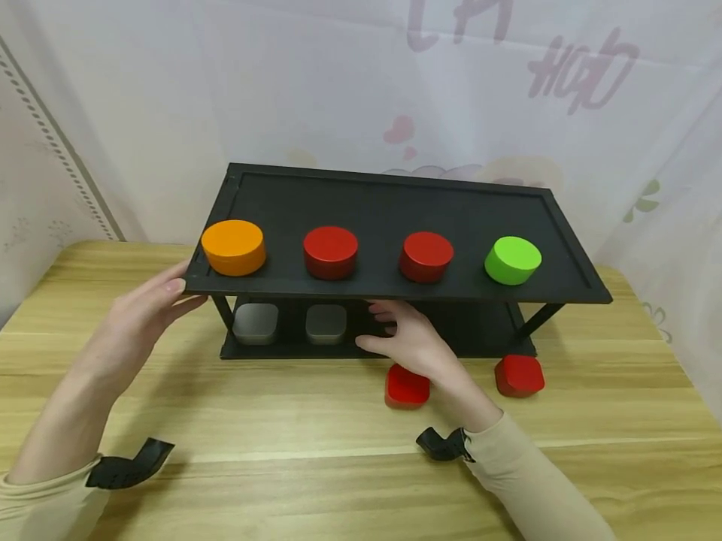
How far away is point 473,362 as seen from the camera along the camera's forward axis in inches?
21.87

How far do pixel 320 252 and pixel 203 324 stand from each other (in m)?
0.276

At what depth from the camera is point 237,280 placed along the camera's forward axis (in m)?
0.365

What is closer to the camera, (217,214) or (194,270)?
(194,270)

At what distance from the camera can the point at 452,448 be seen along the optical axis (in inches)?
14.93

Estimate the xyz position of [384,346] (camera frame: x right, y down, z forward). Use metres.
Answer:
(0.028, 0.099, 0.411)

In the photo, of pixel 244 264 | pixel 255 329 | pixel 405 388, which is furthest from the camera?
pixel 255 329

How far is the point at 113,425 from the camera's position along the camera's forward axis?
0.430m

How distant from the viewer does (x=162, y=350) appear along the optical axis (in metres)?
0.494

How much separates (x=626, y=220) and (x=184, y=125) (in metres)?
0.703

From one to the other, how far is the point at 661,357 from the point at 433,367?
471 millimetres

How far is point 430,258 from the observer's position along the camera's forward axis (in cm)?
35.1

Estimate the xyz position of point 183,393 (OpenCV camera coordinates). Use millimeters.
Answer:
(-218, 169, 459)

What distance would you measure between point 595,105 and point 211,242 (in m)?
0.502

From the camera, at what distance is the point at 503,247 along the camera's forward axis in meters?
0.373

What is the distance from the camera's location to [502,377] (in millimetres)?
481

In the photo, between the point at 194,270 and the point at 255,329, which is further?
the point at 255,329

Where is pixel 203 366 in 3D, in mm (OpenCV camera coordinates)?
(-203, 139, 479)

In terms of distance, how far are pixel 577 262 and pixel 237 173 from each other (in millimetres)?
449

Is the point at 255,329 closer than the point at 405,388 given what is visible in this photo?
No

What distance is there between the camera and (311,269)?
36.0 cm

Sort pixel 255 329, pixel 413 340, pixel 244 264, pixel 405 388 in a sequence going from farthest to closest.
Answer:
1. pixel 255 329
2. pixel 405 388
3. pixel 413 340
4. pixel 244 264

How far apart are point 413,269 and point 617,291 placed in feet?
1.730
